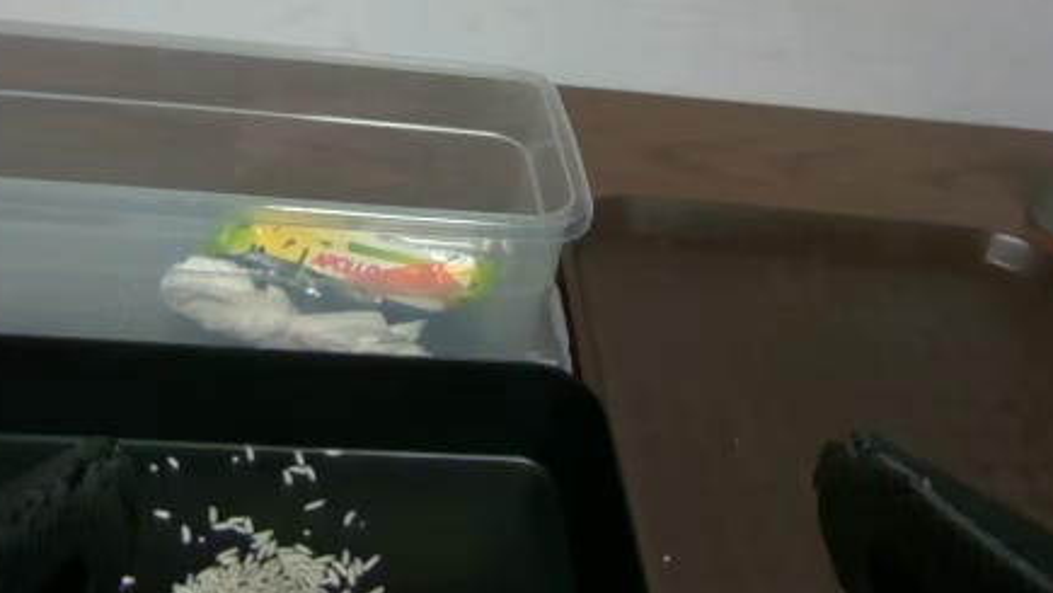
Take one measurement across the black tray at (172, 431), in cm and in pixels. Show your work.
Real size ~ 7.6 cm
Edge pixels: (172, 581), (173, 346)
Size in pixels = sqrt((173 - 172)**2 + (581 - 346)**2) = 235 px
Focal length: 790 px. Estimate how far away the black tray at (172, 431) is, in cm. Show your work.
Depth = focal length * real size / size in pixels = 790 * 7.6 / 235 = 25.5 cm
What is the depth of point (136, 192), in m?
0.249
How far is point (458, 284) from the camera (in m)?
0.278
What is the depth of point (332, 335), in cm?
29.6
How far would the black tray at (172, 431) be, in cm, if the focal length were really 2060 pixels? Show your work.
Depth = focal length * real size / size in pixels = 2060 * 7.6 / 235 = 66.6 cm
